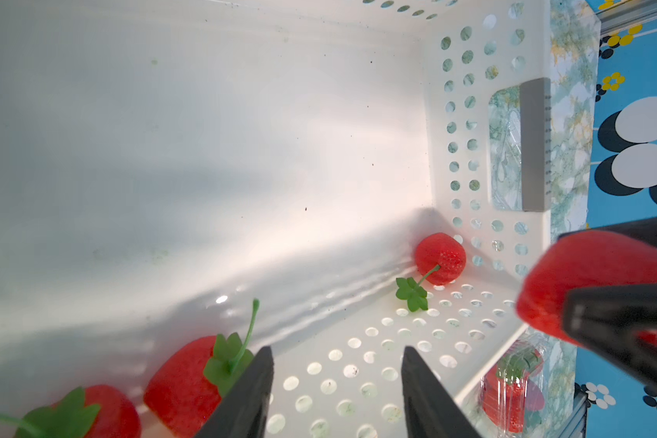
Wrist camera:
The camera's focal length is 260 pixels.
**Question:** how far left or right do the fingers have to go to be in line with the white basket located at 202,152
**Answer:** left 6.5 cm

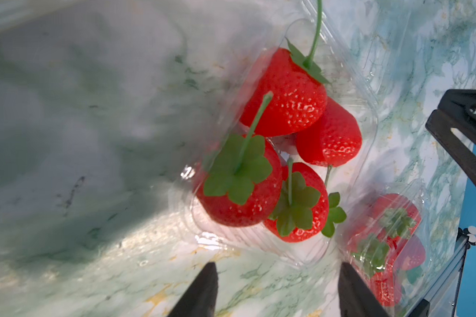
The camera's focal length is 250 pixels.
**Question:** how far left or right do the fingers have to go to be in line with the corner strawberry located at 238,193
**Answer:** left 1.4 cm

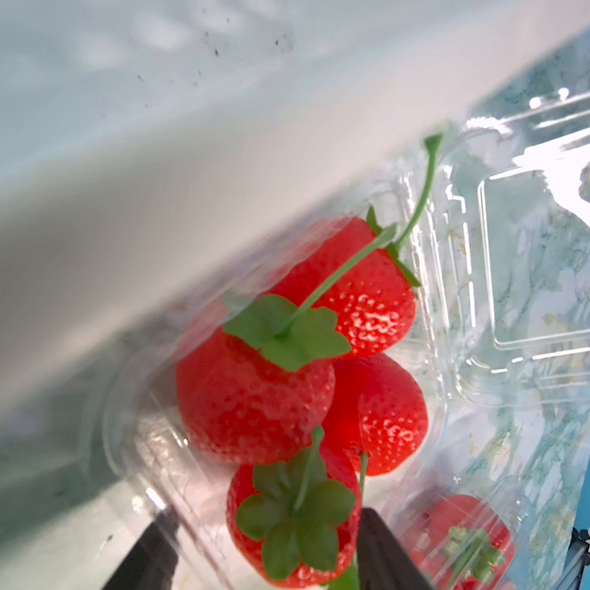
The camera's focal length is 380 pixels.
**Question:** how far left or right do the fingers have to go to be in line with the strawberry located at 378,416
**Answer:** right 3.7 cm

